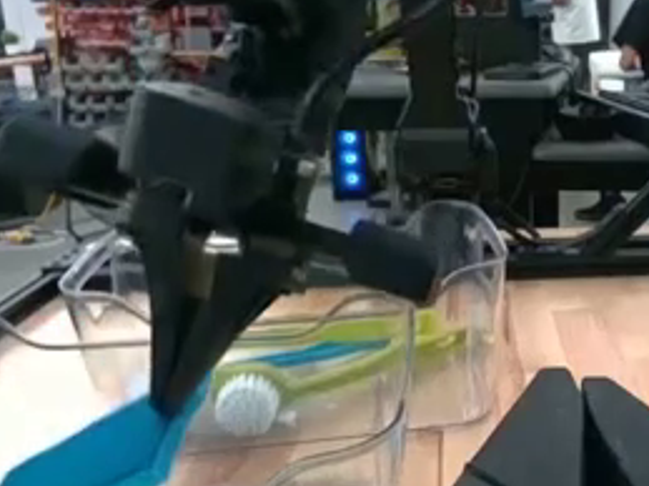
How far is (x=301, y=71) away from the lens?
34.8 centimetres

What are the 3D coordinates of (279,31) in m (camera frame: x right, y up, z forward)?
(-0.016, 0.085, 0.340)

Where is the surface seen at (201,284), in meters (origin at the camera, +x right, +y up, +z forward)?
(-0.048, -0.017, 0.355)

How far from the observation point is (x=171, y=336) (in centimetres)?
35.6

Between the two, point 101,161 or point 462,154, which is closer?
point 101,161

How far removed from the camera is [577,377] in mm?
542

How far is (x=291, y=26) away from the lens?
13.33 inches

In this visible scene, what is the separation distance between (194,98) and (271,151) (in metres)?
0.035

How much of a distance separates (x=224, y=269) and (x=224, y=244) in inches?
0.41

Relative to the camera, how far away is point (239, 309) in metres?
0.363

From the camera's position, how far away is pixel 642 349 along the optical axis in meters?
0.563

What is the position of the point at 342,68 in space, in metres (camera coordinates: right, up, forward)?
(0.009, 0.074, 0.353)

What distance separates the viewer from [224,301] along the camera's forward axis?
360 mm

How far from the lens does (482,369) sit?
49.9 centimetres

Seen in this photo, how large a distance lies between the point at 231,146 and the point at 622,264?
0.515 meters

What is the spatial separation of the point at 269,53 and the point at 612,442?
0.287 metres

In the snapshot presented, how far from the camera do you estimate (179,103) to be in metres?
0.332

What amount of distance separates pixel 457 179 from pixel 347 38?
1.262 feet

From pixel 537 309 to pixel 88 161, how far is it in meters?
0.404
